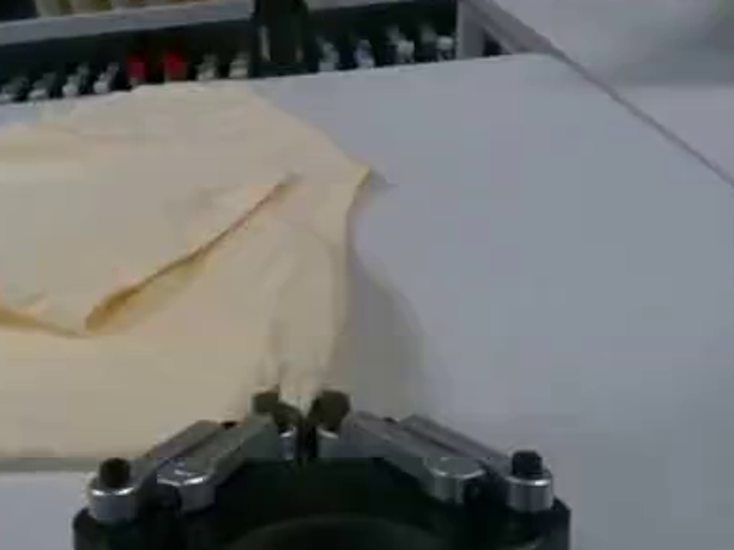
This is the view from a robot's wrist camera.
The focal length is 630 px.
I need the depth offset of pixel (x=647, y=114) relative to pixel (x=615, y=312), please.
Options: 179 mm | 372 mm | 772 mm

179 mm

Which lies at the greater depth: pixel (x=46, y=142) or pixel (x=638, y=275)?
Options: pixel (x=46, y=142) | pixel (x=638, y=275)

pixel (x=46, y=142)

Estimate the real-world distance between pixel (x=638, y=275) and pixel (x=2, y=265).
Options: 120 mm | 315 mm | 510 mm | 194 mm

315 mm

How far does the camera sit from pixel (x=89, y=63)?
Options: 1369 mm | 773 mm

1369 mm

Which is further off, pixel (x=280, y=101) or pixel (x=2, y=265)?
Options: pixel (x=2, y=265) | pixel (x=280, y=101)

pixel (x=280, y=101)

Using depth, how far is pixel (x=46, y=142) from pixel (x=647, y=114)?
Options: 260 mm | 432 mm

432 mm

Compute the norm of the vector from pixel (x=615, y=312) to pixel (x=280, y=101).
Options: 325 mm | 200 mm

325 mm

